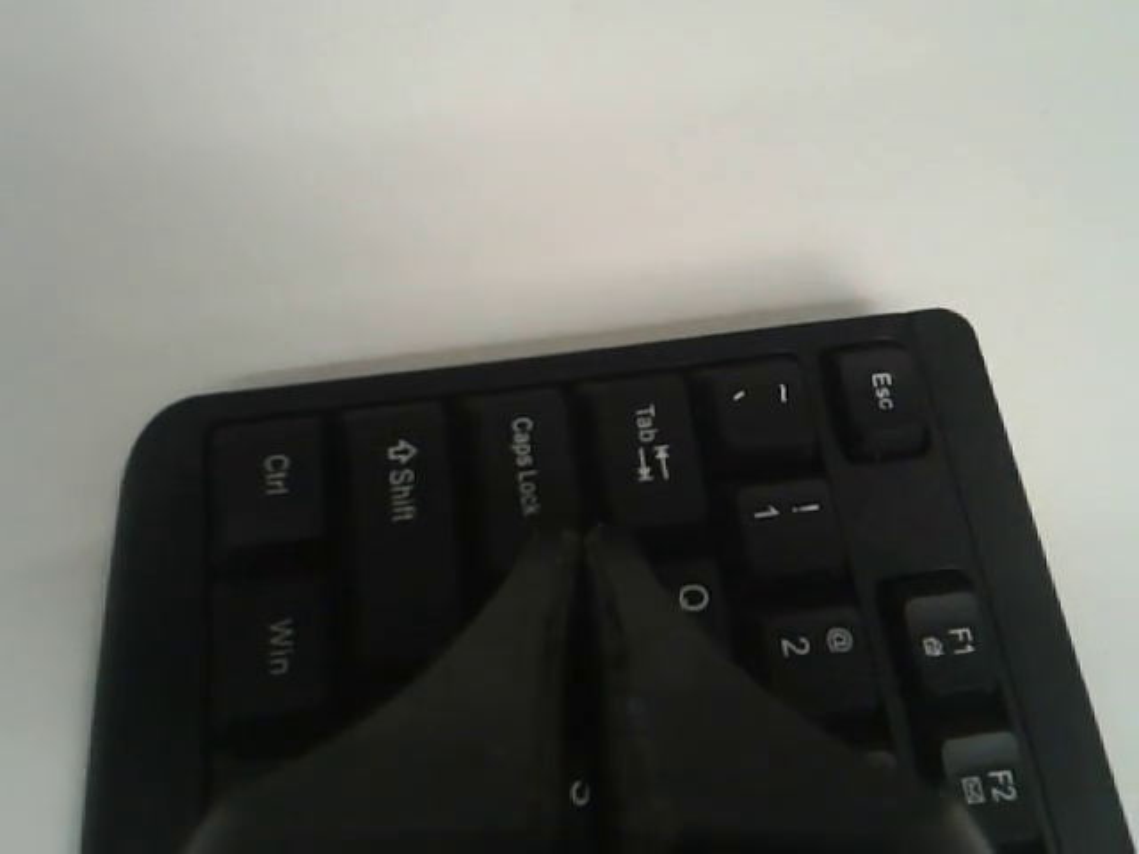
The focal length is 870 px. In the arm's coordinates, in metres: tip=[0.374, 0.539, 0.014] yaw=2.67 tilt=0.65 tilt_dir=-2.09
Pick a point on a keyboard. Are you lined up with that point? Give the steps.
Keyboard: pixel (812, 481)
Going straight down, the gripper lands at: (568, 640)
Error right in the image ~ 0.036 m
Error up in the image ~ 0.023 m
Image right, in the arm's axes = (cos(yaw), sin(yaw)) = (cos(2.67), sin(2.67)) = (-0.891, 0.454)
Image up, in the arm's axes = (-sin(yaw), cos(yaw)) = (-0.454, -0.891)
Move = error right * image right + error up * image up = 0.036 * (-0.891, 0.454) + 0.023 * (-0.454, -0.891) = (-0.043, -0.004) m
Goal = tip + move = (0.374, 0.539) + (-0.043, -0.004) = (0.331, 0.535) m
Length of the move = sqrt((-0.043)**2 + (-0.004)**2) = 0.043 m
Lined up (within 0.02 m)? 0.043 >= 0.02, so no
